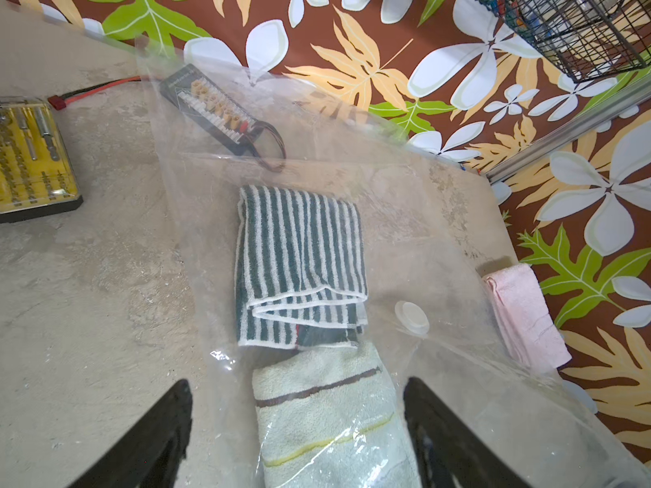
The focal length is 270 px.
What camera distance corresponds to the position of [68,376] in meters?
0.23

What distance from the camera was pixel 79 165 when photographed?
28.6 cm

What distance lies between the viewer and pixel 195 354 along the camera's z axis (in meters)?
0.28

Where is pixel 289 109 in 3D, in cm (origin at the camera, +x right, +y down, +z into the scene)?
(-6.8, -23.0, 49.1)

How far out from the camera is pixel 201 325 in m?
0.30

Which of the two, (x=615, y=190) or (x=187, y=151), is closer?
(x=187, y=151)

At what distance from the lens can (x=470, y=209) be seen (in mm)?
695

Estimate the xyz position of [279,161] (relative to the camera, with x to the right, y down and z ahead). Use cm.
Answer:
(-7.6, -12.5, 43.5)

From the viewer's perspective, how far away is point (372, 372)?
34.4 centimetres

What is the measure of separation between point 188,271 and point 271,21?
1.194 ft

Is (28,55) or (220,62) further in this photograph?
(220,62)

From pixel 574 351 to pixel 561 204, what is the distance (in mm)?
327

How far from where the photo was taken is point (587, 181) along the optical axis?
27.06 inches

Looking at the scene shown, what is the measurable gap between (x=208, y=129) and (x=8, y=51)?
233 mm

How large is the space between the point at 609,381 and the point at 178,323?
2.777 ft

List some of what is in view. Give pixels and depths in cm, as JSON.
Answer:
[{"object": "dark striped towel", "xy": [296, 253], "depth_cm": 34.7}, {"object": "connector board", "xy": [214, 112], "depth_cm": 38.7}, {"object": "vacuum bag", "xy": [422, 220], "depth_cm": 57.8}, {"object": "pale green folded towel", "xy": [320, 405], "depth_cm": 30.0}]

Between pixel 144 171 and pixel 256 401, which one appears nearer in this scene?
pixel 256 401

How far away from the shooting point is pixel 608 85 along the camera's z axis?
0.61 meters
